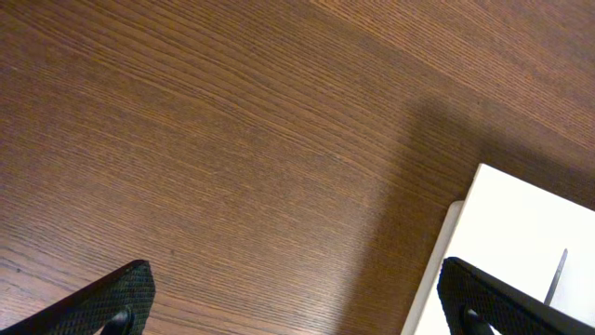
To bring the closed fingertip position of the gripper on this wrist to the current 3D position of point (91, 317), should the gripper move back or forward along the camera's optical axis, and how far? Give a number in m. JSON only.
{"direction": "back", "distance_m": 0.027}

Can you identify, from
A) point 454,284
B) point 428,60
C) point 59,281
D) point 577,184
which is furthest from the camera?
point 577,184

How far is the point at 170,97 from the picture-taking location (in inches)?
8.67

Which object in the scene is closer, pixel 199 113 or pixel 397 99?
pixel 199 113

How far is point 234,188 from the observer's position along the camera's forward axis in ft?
0.766

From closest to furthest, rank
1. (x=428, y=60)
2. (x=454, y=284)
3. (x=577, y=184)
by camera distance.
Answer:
(x=454, y=284) < (x=428, y=60) < (x=577, y=184)

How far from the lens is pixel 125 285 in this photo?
8.1 centimetres

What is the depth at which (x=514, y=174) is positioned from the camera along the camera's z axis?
27.7 cm

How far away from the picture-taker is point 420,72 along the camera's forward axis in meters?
0.253

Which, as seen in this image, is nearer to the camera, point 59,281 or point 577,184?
point 59,281

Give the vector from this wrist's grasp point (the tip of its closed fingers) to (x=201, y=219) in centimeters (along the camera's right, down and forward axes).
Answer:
(-7.3, 0.5, 13.5)

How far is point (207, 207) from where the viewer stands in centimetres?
23.1

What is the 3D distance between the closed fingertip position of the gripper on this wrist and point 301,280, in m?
0.164

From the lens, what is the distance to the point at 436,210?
0.266 meters

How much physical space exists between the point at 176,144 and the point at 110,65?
71mm

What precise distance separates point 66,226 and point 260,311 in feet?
0.517

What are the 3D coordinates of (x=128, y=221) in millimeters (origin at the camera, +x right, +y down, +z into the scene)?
(-125, 40, 222)

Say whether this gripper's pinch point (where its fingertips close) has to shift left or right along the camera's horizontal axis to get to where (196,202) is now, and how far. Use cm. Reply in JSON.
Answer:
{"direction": "left", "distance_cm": 7.6}

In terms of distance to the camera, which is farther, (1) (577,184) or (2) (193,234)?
(1) (577,184)

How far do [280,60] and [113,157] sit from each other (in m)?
0.142

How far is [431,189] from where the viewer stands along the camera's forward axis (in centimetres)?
26.3

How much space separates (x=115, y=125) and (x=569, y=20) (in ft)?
1.300

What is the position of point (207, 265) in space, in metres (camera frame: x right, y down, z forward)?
(-0.071, 0.076, 0.234)

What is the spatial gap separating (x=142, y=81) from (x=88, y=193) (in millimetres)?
89

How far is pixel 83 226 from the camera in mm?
216

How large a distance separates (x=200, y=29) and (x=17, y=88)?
0.425 feet

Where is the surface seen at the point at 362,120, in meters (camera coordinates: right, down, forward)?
(0.052, -0.039, 0.247)
